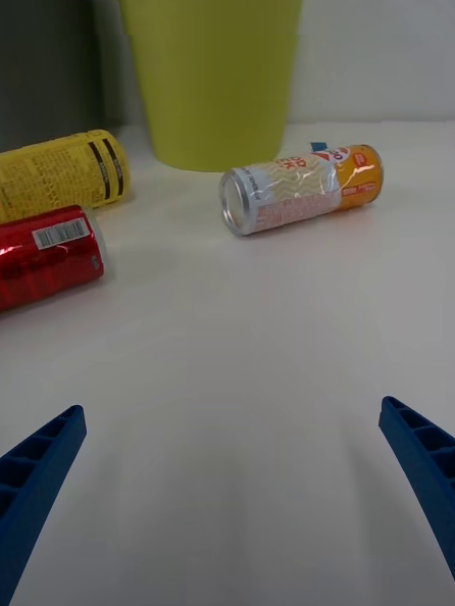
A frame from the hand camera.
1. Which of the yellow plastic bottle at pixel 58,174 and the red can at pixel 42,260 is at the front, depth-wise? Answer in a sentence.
That's the red can.
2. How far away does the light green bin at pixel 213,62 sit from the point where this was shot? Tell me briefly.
14.0 inches.
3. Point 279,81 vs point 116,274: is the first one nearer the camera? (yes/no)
No
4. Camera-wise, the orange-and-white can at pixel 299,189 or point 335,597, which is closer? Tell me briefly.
point 335,597
